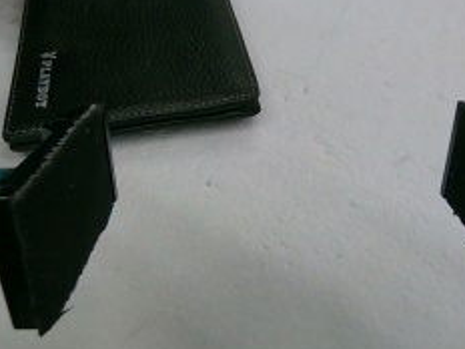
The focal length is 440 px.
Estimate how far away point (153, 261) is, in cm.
14.2
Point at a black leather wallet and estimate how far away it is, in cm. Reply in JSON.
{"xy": [133, 43], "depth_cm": 18.6}
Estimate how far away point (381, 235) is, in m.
0.151
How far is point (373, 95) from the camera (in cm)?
19.3
